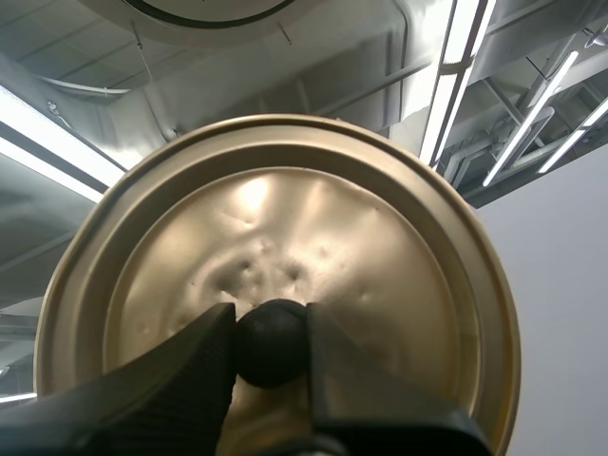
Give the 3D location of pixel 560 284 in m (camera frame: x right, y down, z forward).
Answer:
(0.420, 0.099, 0.615)

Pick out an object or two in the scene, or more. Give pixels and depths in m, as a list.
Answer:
- lid (284,218): 0.145 m

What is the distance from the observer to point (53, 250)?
1.977 m

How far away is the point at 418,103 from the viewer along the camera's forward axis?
1950 millimetres

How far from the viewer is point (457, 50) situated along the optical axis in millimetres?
952

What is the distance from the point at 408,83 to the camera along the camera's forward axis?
5.917ft

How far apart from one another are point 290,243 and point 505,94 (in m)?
3.300

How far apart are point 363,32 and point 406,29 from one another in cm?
19.4

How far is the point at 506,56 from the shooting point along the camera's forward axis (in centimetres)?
202.5

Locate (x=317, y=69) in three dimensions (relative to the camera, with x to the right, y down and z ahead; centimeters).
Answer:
(3.1, -67.0, 157.8)

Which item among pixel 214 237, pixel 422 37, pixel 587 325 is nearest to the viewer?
pixel 214 237

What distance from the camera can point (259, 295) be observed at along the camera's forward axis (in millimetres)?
140

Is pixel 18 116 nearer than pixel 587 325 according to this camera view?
No

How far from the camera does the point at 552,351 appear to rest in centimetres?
56.6

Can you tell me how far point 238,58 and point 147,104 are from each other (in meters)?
0.410

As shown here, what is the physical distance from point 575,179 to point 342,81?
1199mm

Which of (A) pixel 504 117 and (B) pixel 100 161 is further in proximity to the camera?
(A) pixel 504 117

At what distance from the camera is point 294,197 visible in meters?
0.147
